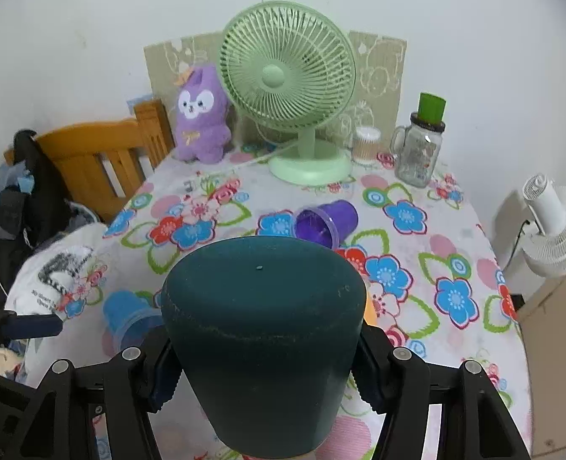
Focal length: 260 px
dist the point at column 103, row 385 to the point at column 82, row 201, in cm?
Estimated: 103.9 cm.
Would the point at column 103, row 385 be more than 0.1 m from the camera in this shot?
No
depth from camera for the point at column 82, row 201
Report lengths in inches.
30.9 in, roughly.
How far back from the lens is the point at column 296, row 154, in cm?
Maybe 52.3 cm.
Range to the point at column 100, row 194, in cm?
It's roughly 76.3 cm from the lens.
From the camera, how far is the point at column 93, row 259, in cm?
Depth: 35.5 cm.
